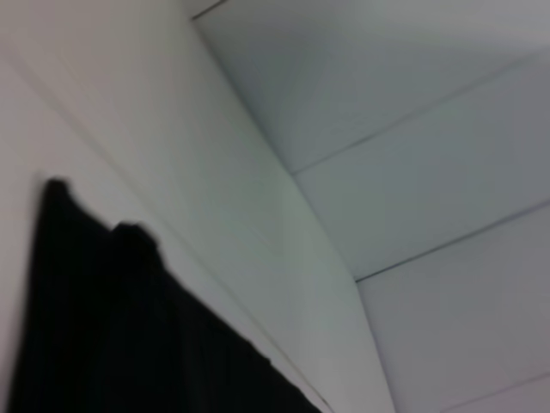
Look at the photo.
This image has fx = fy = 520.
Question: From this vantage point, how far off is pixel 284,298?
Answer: Around 67.6 cm

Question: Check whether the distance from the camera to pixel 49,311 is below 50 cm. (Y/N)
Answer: Y

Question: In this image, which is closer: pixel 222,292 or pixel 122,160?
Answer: Pixel 122,160

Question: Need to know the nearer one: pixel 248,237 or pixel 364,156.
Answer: Pixel 248,237

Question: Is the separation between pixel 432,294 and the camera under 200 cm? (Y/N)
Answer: Y

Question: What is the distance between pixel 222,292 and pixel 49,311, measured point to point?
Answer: Around 23.5 cm

